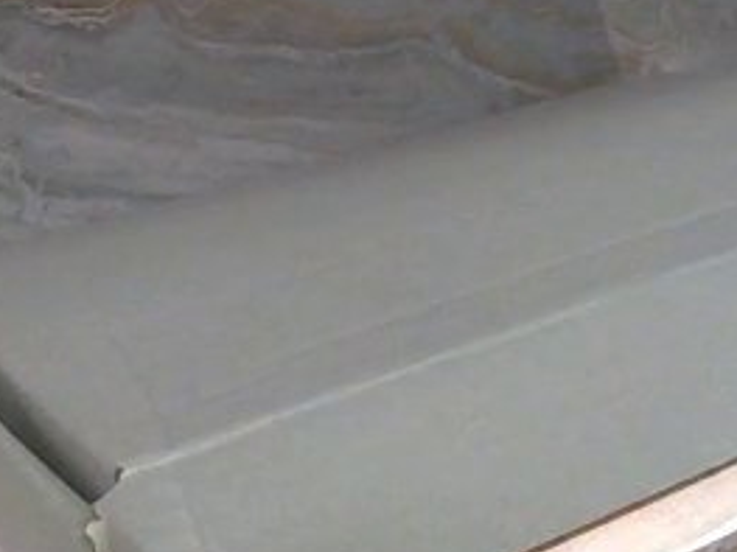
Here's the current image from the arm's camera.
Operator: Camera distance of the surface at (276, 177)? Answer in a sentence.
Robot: The camera is 0.245m from the surface at (276, 177).
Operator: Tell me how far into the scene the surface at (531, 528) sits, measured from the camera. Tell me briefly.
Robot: 0.108m from the camera.
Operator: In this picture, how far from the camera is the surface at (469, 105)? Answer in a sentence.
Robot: It's about 0.277m away.
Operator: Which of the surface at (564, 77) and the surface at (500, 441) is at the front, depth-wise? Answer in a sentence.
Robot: The surface at (500, 441) is in front.
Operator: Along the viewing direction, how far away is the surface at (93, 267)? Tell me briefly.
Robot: Around 0.193m.
